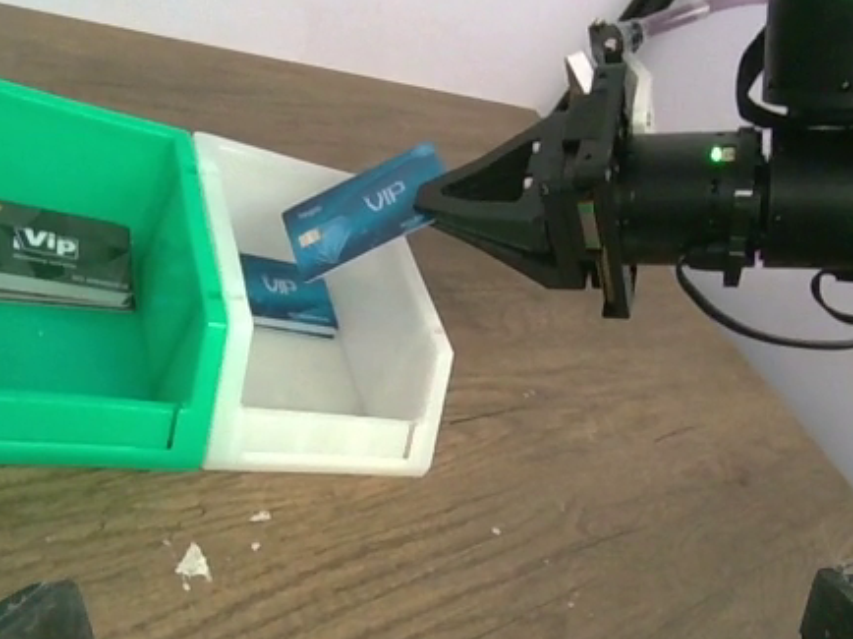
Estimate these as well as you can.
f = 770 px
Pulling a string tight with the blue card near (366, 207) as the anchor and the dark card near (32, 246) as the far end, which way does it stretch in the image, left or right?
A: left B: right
A: left

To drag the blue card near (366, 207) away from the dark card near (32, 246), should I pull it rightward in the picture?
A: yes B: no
A: yes

